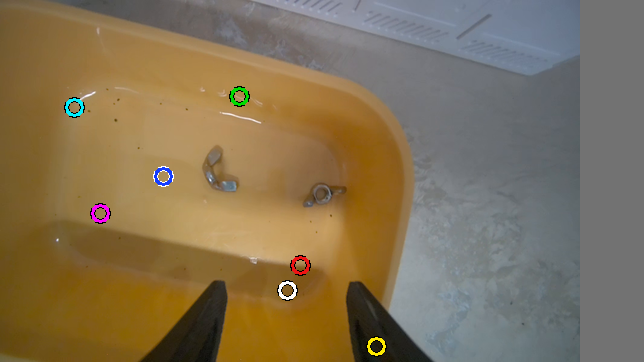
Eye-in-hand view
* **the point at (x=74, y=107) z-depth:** 156 mm
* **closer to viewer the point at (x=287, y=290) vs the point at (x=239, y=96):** The point at (x=239, y=96)
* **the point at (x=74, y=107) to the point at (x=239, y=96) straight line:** 129 mm
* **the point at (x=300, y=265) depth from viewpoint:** 171 mm
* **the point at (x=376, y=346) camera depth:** 69 mm
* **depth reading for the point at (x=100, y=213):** 161 mm
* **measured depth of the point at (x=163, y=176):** 163 mm
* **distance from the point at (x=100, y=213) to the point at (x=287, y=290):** 160 mm
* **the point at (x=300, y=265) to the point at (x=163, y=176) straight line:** 130 mm
